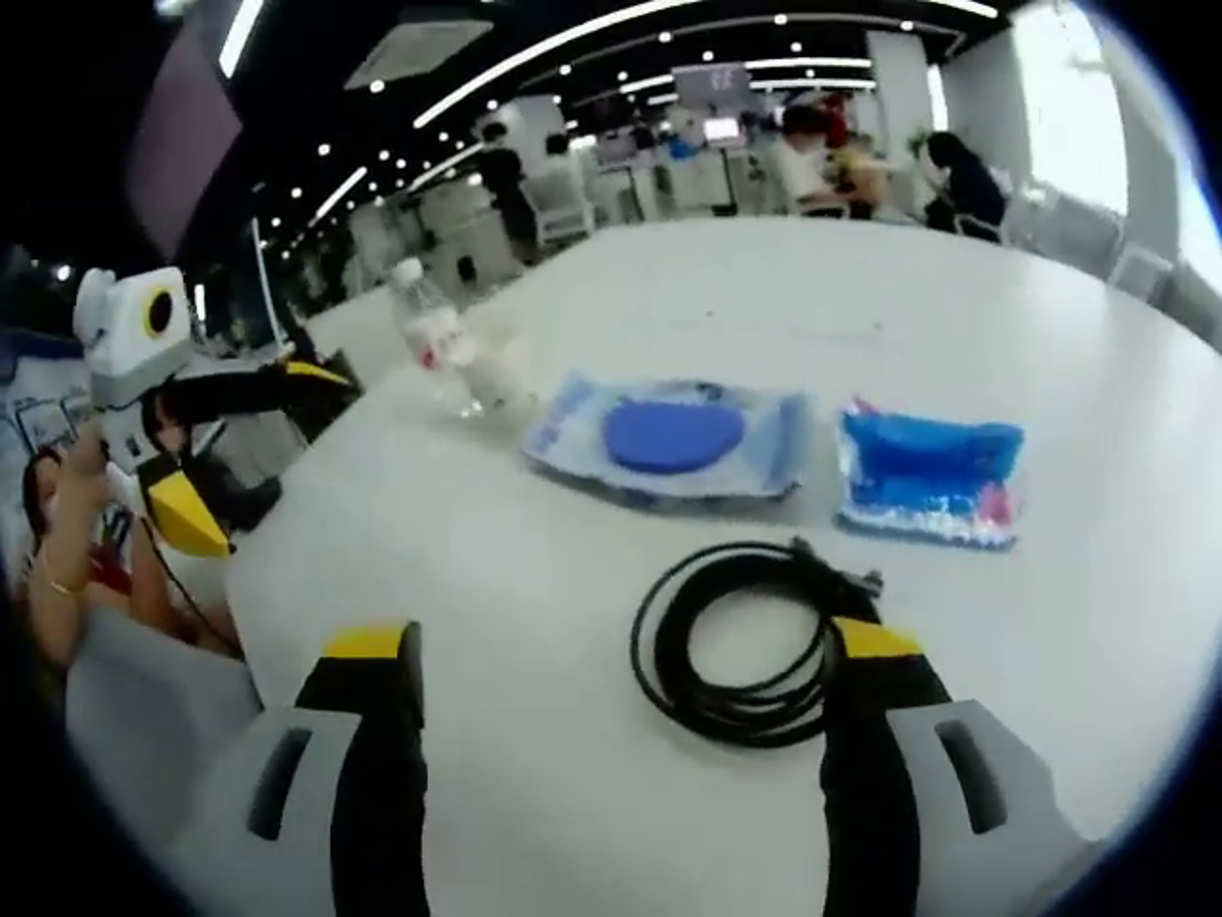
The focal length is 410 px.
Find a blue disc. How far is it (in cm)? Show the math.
Pixel: (667, 438)
Opposite edges: (604, 436), (739, 439)
Size in pixels = sqrt((739 - 604)**2 + (439 - 436)**2) = 135 px
Real size ~ 10.2 cm
Distance from the camera = focal length * real size / size in pixels = 410 * 10.2 / 135 = 31.0 cm
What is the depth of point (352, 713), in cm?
6.0
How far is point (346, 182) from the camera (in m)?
3.34
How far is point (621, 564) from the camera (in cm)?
23.3
